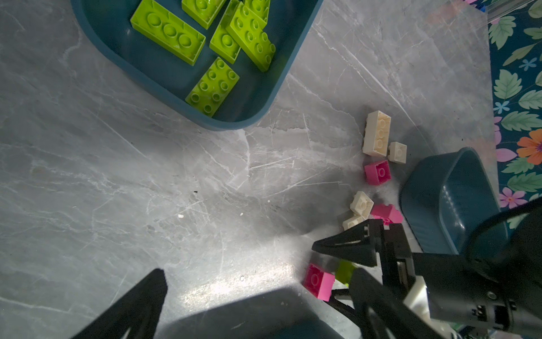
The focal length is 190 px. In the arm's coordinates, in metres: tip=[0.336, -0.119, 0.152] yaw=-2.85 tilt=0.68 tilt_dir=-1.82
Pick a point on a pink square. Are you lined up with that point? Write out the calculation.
Pink square: at (319, 281)
Spot straight below the gripper: (214, 230)
Gap right in the picture ≈ 0.132 m
Gap up in the picture ≈ -0.069 m
Picture right, in the arm's axes = (cos(yaw), sin(yaw)) = (cos(-2.85), sin(-2.85)) = (-0.958, -0.287)
Picture up, in the arm's axes = (-sin(yaw), cos(yaw)) = (0.287, -0.958)
Move = gap right · picture right + gap up · picture up = 0.132 · (-0.958, -0.287) + (-0.069) · (0.287, -0.958) = (-0.146, 0.028) m
Goal = tip + move = (0.336, -0.119) + (-0.146, 0.028) = (0.190, -0.091) m
Distance to move = √((-0.146)² + 0.028²) = 0.149 m
Lined up (within 0.02 m)? 0.149 ≥ 0.02, so no
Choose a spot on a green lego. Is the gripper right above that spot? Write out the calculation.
Green lego: at (153, 20)
Spot straight below the gripper: (214, 230)
Gap right in the picture ≈ -0.068 m
Gap up in the picture ≈ 0.204 m
Picture right, in the arm's axes = (cos(yaw), sin(yaw)) = (cos(-2.85), sin(-2.85)) = (-0.958, -0.287)
Picture up, in the arm's axes = (-sin(yaw), cos(yaw)) = (0.287, -0.958)
Move = gap right · picture right + gap up · picture up = -0.068 · (-0.958, -0.287) + 0.204 · (0.287, -0.958) = (0.124, -0.176) m
Goal = tip + move = (0.336, -0.119) + (0.124, -0.176) = (0.460, -0.295) m
Distance to move = √(0.124² + (-0.176)²) = 0.215 m
Lined up (within 0.02 m)? 0.215 ≥ 0.02, so no
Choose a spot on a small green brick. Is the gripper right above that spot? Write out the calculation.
Small green brick: at (243, 28)
Spot straight below the gripper: (214, 230)
Gap right in the picture ≈ 0.021 m
Gap up in the picture ≈ 0.211 m
Picture right, in the arm's axes = (cos(yaw), sin(yaw)) = (cos(-2.85), sin(-2.85)) = (-0.958, -0.287)
Picture up, in the arm's axes = (-sin(yaw), cos(yaw)) = (0.287, -0.958)
Move = gap right · picture right + gap up · picture up = 0.021 · (-0.958, -0.287) + 0.211 · (0.287, -0.958) = (0.040, -0.208) m
Goal = tip + move = (0.336, -0.119) + (0.040, -0.208) = (0.376, -0.327) m
Distance to move = √(0.040² + (-0.208)²) = 0.212 m
Lined up (within 0.02 m)? 0.212 ≥ 0.02, so no
